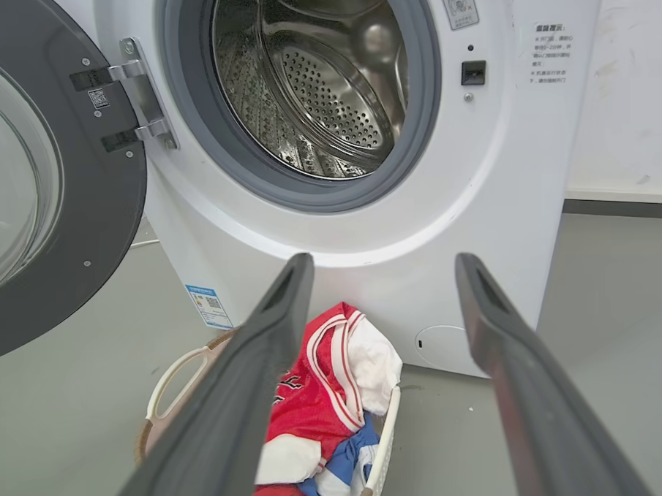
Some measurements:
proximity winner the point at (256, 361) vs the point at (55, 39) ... the point at (256, 361)
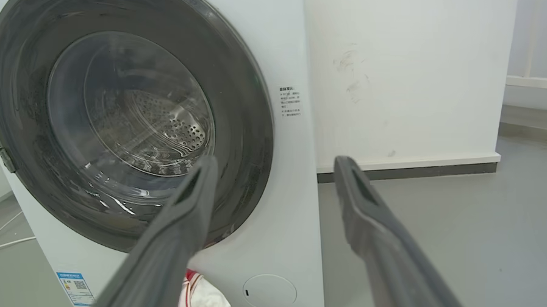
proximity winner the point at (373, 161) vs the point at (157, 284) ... the point at (157, 284)
